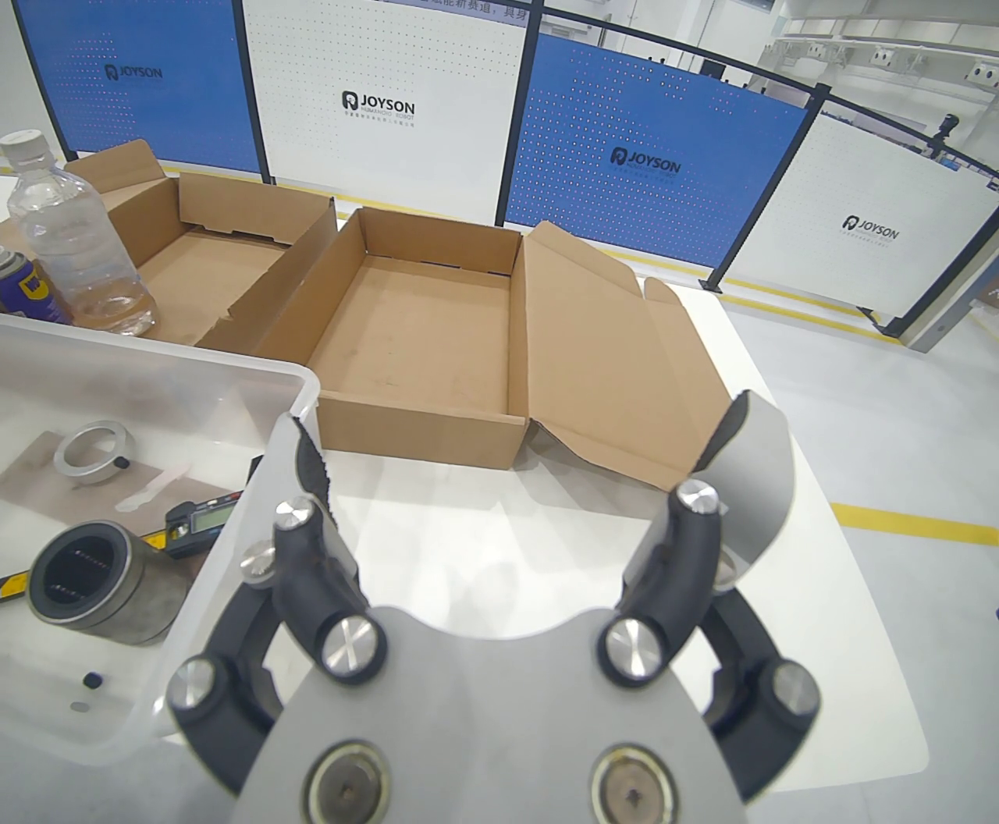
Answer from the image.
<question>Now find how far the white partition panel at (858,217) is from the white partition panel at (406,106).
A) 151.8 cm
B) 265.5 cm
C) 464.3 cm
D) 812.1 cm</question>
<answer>B</answer>
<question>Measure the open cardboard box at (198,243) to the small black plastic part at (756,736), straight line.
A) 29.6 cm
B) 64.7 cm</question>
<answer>B</answer>
